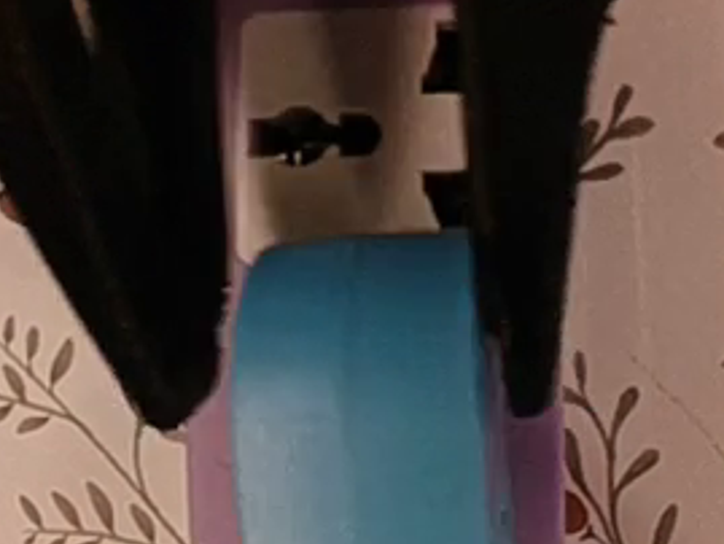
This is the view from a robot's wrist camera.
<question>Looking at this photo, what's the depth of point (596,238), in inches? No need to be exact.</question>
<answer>6 inches, roughly.</answer>
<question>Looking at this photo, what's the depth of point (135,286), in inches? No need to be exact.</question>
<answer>3 inches, roughly.</answer>
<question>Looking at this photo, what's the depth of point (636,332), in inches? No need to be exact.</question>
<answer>6 inches, roughly.</answer>
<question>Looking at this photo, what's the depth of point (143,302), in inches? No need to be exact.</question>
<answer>3 inches, roughly.</answer>
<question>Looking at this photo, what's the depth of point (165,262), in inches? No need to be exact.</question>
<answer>3 inches, roughly.</answer>
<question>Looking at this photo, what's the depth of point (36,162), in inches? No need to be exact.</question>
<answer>3 inches, roughly.</answer>
